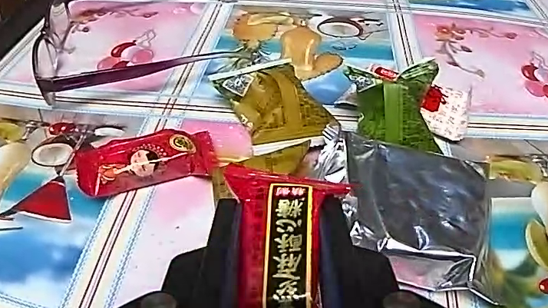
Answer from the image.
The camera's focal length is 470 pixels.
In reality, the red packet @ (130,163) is 2.4 centimetres wide.
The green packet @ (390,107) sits 21.9 centimetres from the camera.
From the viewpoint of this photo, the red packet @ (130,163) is 21.0 centimetres away.
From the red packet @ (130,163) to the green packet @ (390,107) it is 12.5 centimetres.
